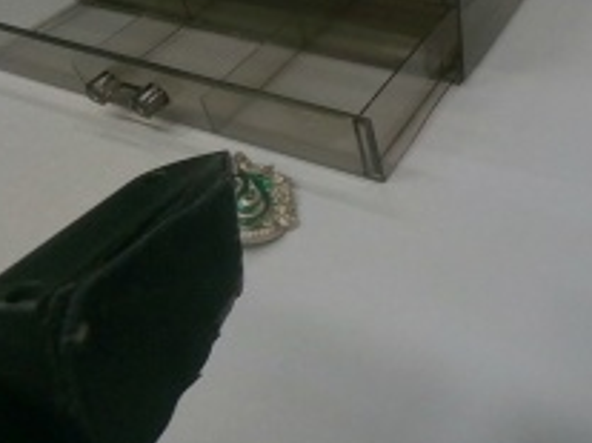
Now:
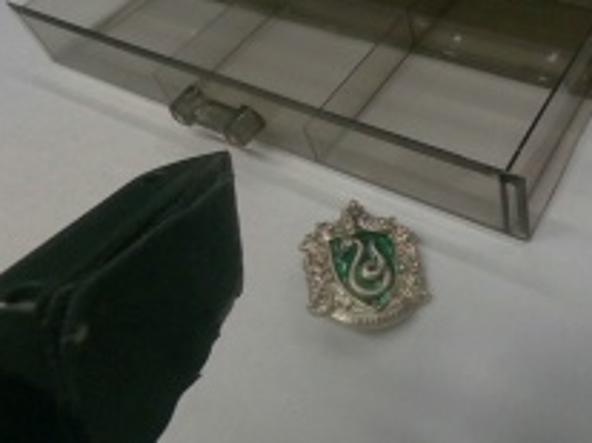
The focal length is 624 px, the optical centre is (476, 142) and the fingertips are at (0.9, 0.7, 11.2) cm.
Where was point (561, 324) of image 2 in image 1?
[405, 238]
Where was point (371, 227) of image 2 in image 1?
[252, 170]
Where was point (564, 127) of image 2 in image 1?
[421, 101]
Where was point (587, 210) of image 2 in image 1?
[436, 160]
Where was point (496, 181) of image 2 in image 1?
[350, 124]
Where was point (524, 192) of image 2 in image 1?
[374, 135]
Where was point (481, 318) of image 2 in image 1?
[340, 236]
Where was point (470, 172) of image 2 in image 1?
[336, 127]
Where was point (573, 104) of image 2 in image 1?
[429, 84]
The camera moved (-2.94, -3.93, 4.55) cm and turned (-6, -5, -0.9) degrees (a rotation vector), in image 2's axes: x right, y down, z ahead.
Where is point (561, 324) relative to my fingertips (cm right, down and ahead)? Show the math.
In image 1: (405, 238)
Lens distortion: small
Without the rotation = (405, 238) rotated by (6, 5, 0.9) degrees = (459, 171)
Parallax in y = 171 - 324 = -153 px
Pixels from centre = 171 - 142 = 29 px
Depth = (focal length * move down - pixels from centre * move ahead) / parallax = (624 * (-3.93) - 29 * 4.55) / (-153) = (-2452.32 - 131.95) / (-153) = -2584.27 / (-153) = 16.9 cm
Right of the camera = (x - centre x) * depth / focal length = (561 - 476) * 16.9 / 624 = 2.3 cm
Down from the camera = (y - centre y) * depth / focal length = (324 - 142) * 16.9 / 624 = 4.9 cm
Offset = (right, down, depth) - fingertips = (2.3, 4.9, 16.9) - (0.9, 0.7, 11.2) = (1.4, 4.2, 5.7) cm
Between the fingers? no
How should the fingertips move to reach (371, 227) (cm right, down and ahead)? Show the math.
In image 1: (252, 170)
Lens distortion: small
Without the rotation = (252, 170) rotated by (6, 5, 0.9) degrees = (312, 102)
Parallax in y = 102 - 227 = -125 px
Pixels from centre = 102 - 142 = -40 px
Depth = (focal length * move down - pixels from centre * move ahead) / parallax = (624 * (-3.93) - (-40) * 4.55) / (-125) = (-2452.32 - (-182)) / (-125) = -2270.32 / (-125) = 18.2 cm
Right of the camera = (x - centre x) * depth / focal length = (371 - 476) * 18.2 / 624 = -3.1 cm
Down from the camera = (y - centre y) * depth / focal length = (227 - 142) * 18.2 / 624 = 2.5 cm
Offset = (right, down, depth) - fingertips = (-3.1, 2.5, 18.2) - (0.9, 0.7, 11.2) = (-4.0, 1.8, 7.0) cm
Between the fingers? no
